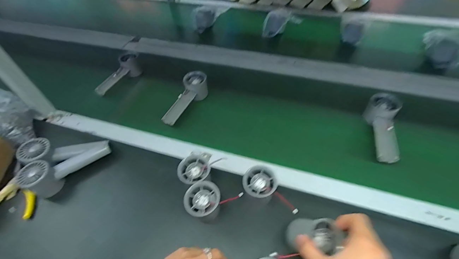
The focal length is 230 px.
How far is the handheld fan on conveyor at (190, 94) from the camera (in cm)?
57.2
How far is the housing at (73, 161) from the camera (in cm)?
46.0
